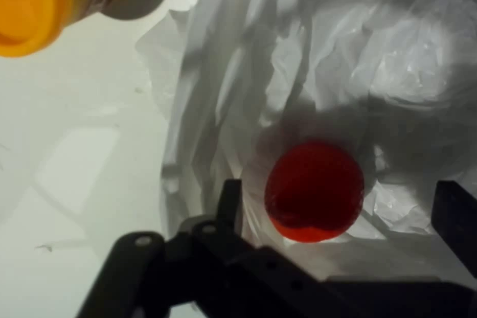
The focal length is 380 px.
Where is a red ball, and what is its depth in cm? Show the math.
Position in the image: (314, 189)
Endpoints: (314, 141), (314, 241)
Apparent size = 241 - 141 = 100 px
Real size ≈ 4.2 cm
Distance = focal length * real size / apparent size = 380 * 4.2 / 100 = 16.0 cm
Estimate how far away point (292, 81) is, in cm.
15.6
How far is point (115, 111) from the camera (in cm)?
19.9
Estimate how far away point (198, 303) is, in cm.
11.8
